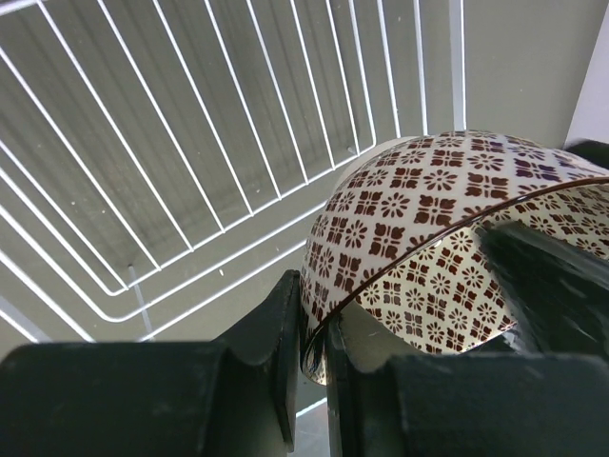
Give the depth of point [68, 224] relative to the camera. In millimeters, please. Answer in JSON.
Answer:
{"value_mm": 279}
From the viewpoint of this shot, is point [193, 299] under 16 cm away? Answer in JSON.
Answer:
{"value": false}
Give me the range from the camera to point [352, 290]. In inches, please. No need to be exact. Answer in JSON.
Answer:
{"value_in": 3}
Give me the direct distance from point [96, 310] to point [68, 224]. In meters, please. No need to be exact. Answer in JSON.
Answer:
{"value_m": 0.09}
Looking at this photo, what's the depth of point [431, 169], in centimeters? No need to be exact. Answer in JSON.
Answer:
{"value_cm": 9}
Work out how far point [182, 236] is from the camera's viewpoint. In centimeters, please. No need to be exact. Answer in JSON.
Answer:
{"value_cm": 33}
